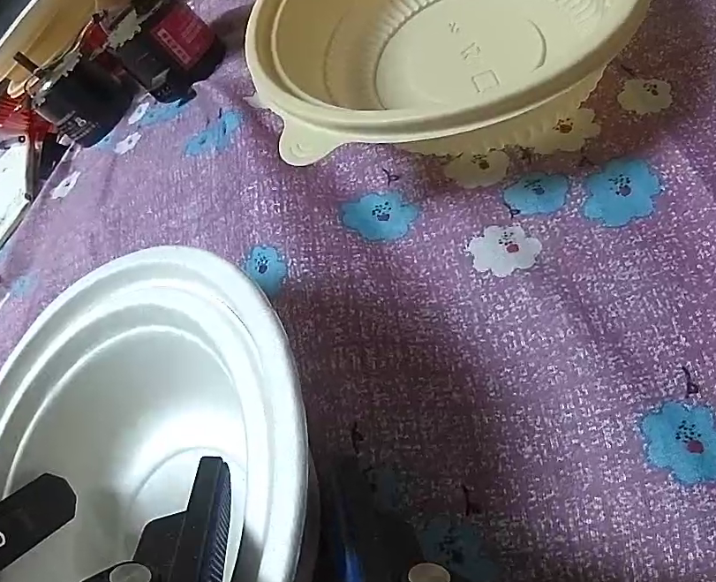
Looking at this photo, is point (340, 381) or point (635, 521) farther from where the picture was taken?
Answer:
point (340, 381)
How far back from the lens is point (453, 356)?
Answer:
0.143 m
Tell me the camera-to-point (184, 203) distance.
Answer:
0.235 m
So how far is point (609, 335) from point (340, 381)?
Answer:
0.075 m
